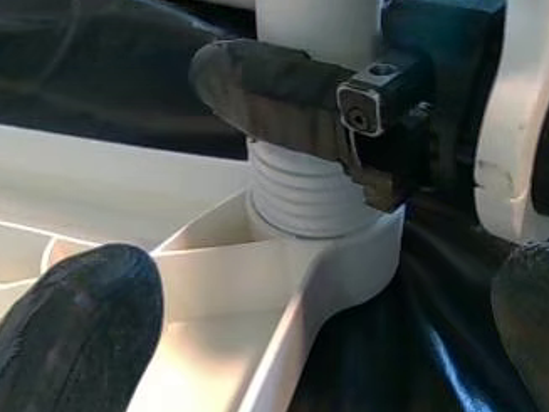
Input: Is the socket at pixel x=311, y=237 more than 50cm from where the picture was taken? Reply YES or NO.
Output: NO
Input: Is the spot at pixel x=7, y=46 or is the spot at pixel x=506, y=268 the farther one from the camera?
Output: The spot at pixel x=7, y=46
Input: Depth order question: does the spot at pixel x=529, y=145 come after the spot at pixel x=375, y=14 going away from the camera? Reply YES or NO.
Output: NO
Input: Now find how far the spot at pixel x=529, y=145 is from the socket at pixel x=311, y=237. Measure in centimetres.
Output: 9.7cm
